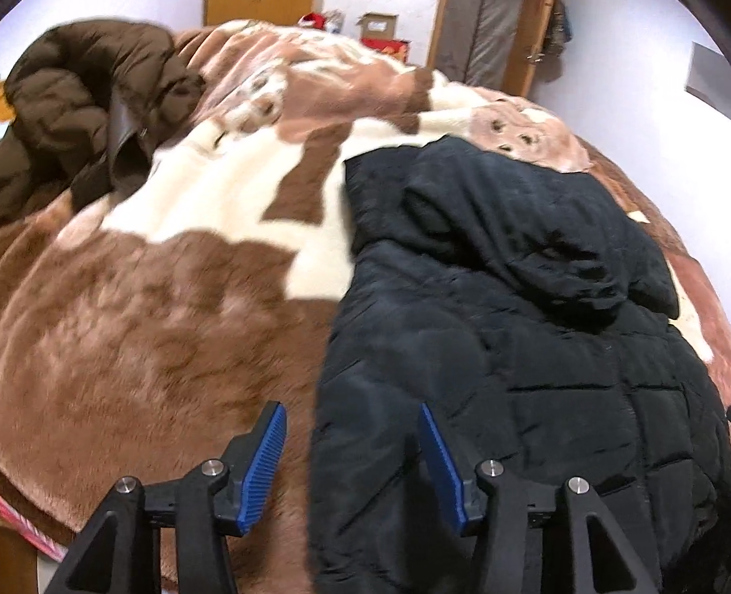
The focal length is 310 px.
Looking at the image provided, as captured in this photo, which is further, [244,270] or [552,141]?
[552,141]

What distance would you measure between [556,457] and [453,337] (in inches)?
4.19

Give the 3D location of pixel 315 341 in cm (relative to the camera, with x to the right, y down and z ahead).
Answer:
(-3.7, 3.2, 22.1)

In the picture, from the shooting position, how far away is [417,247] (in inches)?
10.54

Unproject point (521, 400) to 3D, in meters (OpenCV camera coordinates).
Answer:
(0.101, 0.063, 0.172)

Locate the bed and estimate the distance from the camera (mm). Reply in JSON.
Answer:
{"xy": [129, 334], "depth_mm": 184}

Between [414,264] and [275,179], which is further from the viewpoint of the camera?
[275,179]

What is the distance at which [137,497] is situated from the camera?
0.049m

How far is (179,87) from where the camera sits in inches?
15.62

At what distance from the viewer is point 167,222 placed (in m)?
0.300

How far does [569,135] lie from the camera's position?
0.621 meters

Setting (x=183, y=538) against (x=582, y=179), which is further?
(x=582, y=179)

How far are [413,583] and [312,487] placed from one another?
0.058 metres

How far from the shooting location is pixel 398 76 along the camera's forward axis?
0.582 m

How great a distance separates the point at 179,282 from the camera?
0.247 metres

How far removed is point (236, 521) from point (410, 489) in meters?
0.074

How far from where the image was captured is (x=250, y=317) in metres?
0.227

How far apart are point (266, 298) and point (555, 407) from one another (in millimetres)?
235
